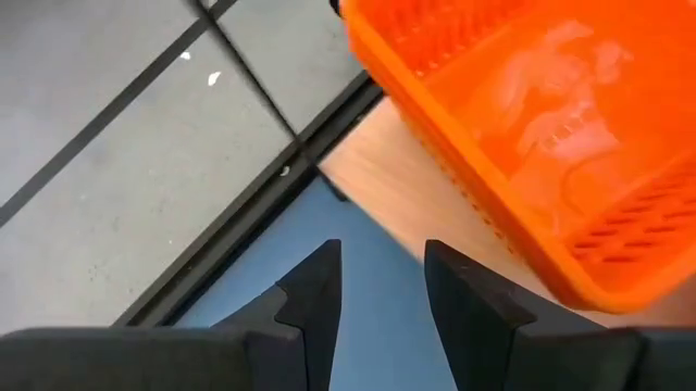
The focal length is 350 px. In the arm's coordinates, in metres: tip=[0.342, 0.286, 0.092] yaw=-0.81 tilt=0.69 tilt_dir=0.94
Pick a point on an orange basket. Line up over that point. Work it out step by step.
Orange basket: pixel (539, 87)
Where the gripper would land: (393, 285)
Offset right in the image ≈ 0.066 m
Offset up in the image ≈ 0.074 m
Image right, in the arm's axes = (cos(yaw), sin(yaw)) = (cos(-0.81), sin(-0.81)) = (0.689, -0.724)
Image up, in the arm's axes = (-sin(yaw), cos(yaw)) = (0.724, 0.689)
Move = offset right × image right + offset up × image up = 0.066 × (0.689, -0.724) + 0.074 × (0.724, 0.689) = (0.099, 0.003) m
Target = tip + move = (0.342, 0.286) + (0.099, 0.003) = (0.441, 0.289) m
Length of the move = √(0.099² + 0.003²) = 0.099 m
Already lined up (within 0.02 m)? 0.099 ≥ 0.02, so no
